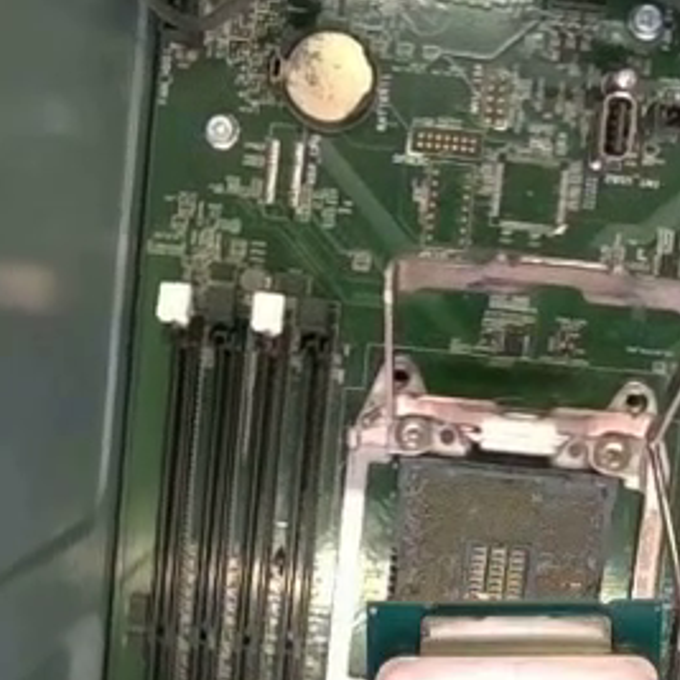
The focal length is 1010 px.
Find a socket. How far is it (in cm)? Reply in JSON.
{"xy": [500, 538], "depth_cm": 24.0}
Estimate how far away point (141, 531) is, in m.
0.24
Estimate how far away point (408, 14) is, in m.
0.23
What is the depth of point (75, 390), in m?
0.21
